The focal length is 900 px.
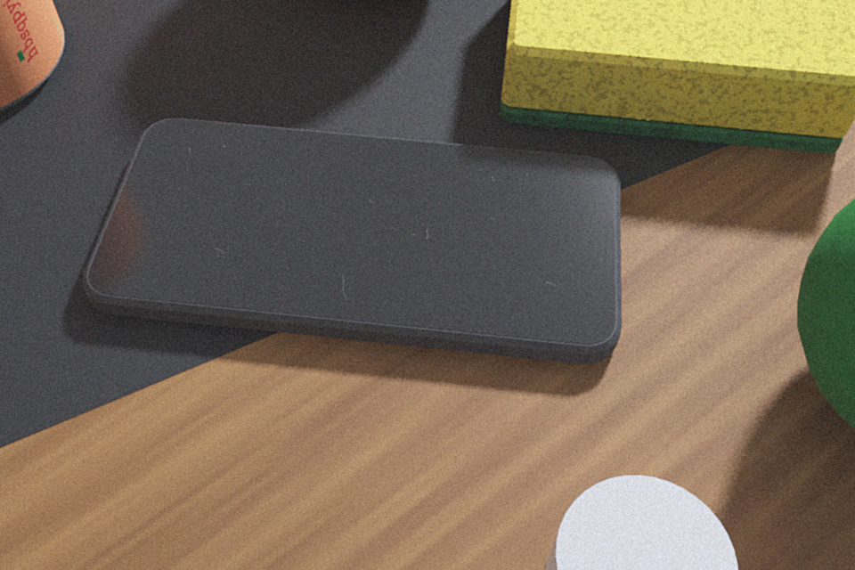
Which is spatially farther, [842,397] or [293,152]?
[293,152]

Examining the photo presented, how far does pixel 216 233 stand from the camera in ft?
0.819

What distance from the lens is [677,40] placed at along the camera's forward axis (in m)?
0.266

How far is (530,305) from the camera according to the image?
23.7 centimetres

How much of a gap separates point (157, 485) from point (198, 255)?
2.50 inches

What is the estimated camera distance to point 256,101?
0.292 meters

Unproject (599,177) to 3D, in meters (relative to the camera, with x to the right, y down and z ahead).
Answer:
(0.050, -0.031, 0.264)

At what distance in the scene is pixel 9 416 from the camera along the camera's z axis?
8.88 inches

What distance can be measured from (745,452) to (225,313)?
5.36 inches

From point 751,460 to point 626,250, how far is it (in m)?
0.069

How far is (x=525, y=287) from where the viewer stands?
0.241 m

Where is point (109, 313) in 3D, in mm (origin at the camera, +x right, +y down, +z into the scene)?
(-85, 8, 242)

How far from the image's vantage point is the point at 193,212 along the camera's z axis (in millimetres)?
254

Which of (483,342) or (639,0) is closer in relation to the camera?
(483,342)

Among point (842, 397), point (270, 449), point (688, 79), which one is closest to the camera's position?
point (842, 397)

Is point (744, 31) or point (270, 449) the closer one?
point (270, 449)

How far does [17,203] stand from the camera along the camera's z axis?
0.872 feet

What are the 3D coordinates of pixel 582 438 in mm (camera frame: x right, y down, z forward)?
(38, 38, 224)

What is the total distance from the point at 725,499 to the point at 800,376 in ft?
0.140

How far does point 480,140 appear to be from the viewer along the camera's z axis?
283 mm

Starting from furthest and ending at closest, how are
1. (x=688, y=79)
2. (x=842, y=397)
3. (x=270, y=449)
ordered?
(x=688, y=79), (x=270, y=449), (x=842, y=397)

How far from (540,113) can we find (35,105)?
0.161 m

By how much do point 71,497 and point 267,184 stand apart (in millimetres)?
100
